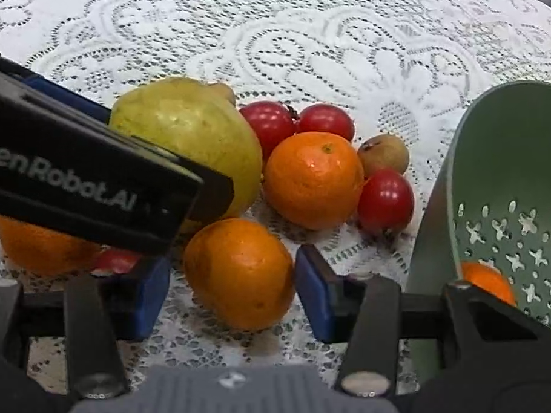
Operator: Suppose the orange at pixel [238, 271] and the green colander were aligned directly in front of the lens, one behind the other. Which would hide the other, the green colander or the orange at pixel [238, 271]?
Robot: The orange
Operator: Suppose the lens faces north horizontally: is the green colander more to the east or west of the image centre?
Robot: East
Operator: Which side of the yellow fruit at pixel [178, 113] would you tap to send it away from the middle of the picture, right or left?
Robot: Right
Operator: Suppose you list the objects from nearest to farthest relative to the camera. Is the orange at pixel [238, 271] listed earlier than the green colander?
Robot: Yes
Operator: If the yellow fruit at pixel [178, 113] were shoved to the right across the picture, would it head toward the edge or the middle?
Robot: The middle
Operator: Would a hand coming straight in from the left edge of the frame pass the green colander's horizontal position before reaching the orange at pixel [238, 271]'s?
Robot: No
